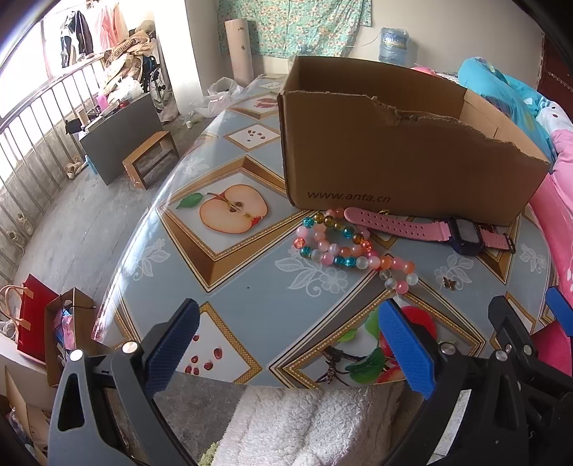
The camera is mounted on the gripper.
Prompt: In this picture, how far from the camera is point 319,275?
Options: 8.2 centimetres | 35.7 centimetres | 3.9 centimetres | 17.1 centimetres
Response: 17.1 centimetres

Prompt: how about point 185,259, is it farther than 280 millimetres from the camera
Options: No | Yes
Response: No

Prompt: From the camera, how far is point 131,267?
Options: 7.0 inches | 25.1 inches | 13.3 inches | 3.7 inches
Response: 7.0 inches

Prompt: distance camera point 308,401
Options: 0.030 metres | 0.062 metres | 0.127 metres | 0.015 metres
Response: 0.127 metres

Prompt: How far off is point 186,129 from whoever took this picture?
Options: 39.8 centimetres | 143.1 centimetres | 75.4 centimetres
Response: 143.1 centimetres

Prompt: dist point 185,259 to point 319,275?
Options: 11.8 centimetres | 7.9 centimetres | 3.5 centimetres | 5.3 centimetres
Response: 11.8 centimetres

